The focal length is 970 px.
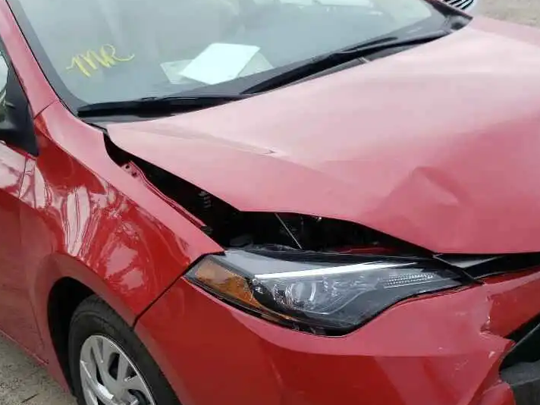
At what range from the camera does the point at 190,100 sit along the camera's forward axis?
9.67 feet

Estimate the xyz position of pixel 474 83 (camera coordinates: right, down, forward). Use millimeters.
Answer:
(597, -346, 2851)

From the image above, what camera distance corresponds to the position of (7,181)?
10.1 ft

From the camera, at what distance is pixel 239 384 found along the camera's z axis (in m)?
2.26

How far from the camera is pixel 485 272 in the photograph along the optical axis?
226cm

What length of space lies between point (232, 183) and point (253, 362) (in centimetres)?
46

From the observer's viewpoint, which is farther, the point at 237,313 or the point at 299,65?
the point at 299,65

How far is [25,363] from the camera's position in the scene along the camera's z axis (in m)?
4.04

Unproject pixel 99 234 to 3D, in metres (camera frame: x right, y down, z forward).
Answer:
(-0.46, 0.09, 2.64)

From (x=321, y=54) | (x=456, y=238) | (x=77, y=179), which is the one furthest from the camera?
(x=321, y=54)

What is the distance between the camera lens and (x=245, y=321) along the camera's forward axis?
223 cm

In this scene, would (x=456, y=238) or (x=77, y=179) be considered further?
(x=77, y=179)

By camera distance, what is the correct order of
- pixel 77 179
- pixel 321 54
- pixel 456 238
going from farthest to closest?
pixel 321 54
pixel 77 179
pixel 456 238

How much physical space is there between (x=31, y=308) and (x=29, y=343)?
0.76 feet

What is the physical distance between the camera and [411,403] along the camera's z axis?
210cm

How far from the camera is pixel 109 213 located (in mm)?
2621

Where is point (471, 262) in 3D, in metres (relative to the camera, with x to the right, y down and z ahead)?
(0.47, 0.14, 2.26)

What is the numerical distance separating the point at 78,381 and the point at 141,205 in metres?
0.75

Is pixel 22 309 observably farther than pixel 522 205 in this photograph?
Yes

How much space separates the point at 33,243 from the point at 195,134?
66 cm

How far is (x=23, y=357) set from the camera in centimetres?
409

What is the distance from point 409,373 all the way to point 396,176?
1.68 ft

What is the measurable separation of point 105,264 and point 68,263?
0.66 ft
